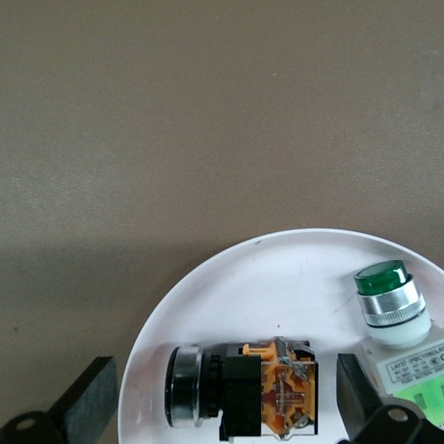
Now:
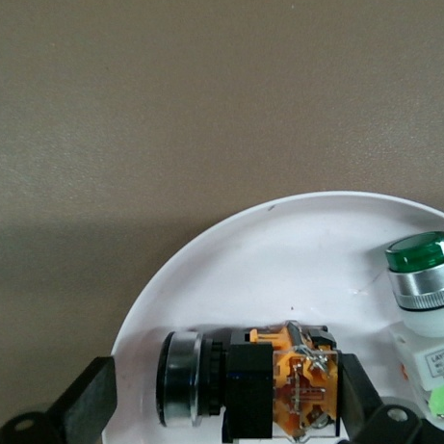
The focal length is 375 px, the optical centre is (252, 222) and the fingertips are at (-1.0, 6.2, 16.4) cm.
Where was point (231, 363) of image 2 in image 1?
[227, 372]
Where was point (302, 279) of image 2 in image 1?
[287, 301]
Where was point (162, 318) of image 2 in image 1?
[169, 335]
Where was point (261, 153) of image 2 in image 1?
[250, 195]
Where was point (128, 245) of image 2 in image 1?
[139, 273]
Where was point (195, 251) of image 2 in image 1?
[196, 279]
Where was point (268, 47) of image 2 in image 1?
[255, 108]
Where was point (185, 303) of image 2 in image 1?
[189, 323]
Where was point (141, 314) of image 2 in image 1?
[151, 332]
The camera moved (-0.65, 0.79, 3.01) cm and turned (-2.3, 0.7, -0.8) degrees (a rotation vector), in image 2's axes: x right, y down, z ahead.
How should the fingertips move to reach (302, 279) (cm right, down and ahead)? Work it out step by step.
Same point in image 1: (287, 301)
Lens distortion: small
With the camera's turn undone = (287, 301) rotated by (2.3, -0.7, 0.8) degrees = (281, 286)
Disparity in x = 281 − 302 = -21 px
Pixels from centre = 281 − 252 = 29 px
Depth = (focal length × move right − pixels from centre × move ahead) ÷ disparity = (375 × (-0.65) − 29 × 3.01) ÷ (-21) = (-243.75 − 87.29) ÷ (-21) = -331.04 ÷ (-21) = 15.8 cm
Right of the camera = (x − centre x) × depth ÷ focal length = (302 − 252) × 15.8 ÷ 375 = 2.1 cm
Down from the camera = (y − centre y) × depth ÷ focal length = (279 − 222) × 15.8 ÷ 375 = 2.4 cm
From the fingertips = (right, down, depth) − fingertips = (2.1, 2.4, 15.8) − (-1.0, 6.2, 16.4) = (3.1, -3.8, -0.6) cm
Would the fingertips close on that exact spot? no
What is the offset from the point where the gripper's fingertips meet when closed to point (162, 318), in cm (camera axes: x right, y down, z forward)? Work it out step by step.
Same point in image 1: (169, 335)
Lens distortion: small
With the camera's turn undone = (169, 335) rotated by (2.3, -0.7, 0.8) degrees = (164, 318)
Disparity in x = 164 − 162 = 2 px, too small to triangulate
Depth ≈ 15.4 cm
Right of the camera = (x − centre x) × depth ÷ focal length = (162 − 252) × 15.4 ÷ 375 = -3.7 cm
Down from the camera = (y − centre y) × depth ÷ focal length = (318 − 222) × 15.4 ÷ 375 = 3.9 cm
From the fingertips = (right, down, depth) − fingertips = (-3.7, 3.9, 15.4) − (-1.0, 6.2, 16.4) = (-2.7, -2.3, -1.0) cm
Would the fingertips close on that exact spot? no
